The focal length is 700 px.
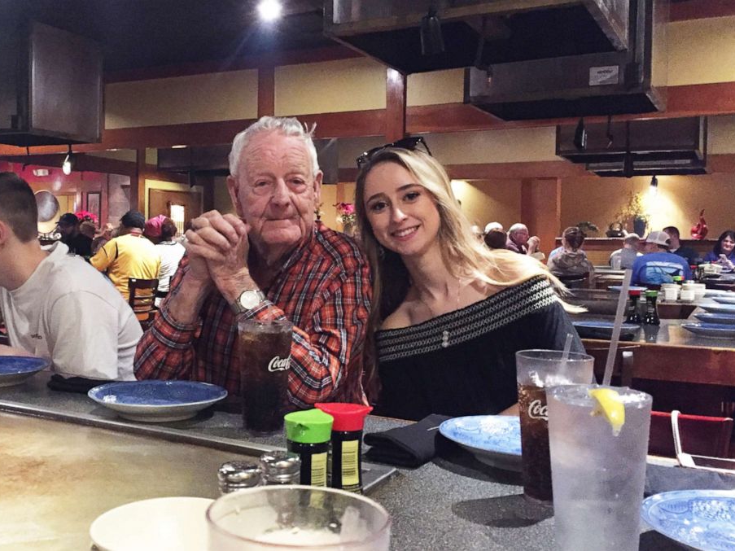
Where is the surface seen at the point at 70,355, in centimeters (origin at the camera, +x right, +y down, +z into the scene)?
(-88, 24, 205)

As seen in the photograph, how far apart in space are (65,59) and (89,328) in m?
3.22

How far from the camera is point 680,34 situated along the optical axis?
4.77m

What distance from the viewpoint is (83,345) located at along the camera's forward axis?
2044mm

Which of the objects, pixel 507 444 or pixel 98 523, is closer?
pixel 98 523

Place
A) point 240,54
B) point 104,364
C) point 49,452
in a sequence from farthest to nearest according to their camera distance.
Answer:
point 240,54, point 104,364, point 49,452

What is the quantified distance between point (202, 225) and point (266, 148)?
333 millimetres

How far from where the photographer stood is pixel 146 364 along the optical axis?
1797 millimetres

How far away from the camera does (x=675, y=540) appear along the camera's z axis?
84 cm

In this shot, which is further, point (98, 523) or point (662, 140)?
point (662, 140)

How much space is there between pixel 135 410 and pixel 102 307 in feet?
2.80

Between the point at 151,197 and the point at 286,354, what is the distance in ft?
36.2

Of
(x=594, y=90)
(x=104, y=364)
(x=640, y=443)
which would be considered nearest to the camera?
(x=640, y=443)

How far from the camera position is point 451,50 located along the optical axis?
259 cm

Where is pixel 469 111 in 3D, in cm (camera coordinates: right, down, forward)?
(77, -124, 532)

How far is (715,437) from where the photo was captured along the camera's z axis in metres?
1.61

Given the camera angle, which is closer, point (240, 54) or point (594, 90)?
point (594, 90)

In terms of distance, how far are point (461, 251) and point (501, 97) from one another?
1.57 meters

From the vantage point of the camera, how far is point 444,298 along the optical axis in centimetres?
204

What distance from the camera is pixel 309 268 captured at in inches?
73.7

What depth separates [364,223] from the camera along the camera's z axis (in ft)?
6.74

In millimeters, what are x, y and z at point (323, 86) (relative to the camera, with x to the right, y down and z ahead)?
(-365, -1564, 5798)

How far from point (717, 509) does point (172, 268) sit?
586 cm
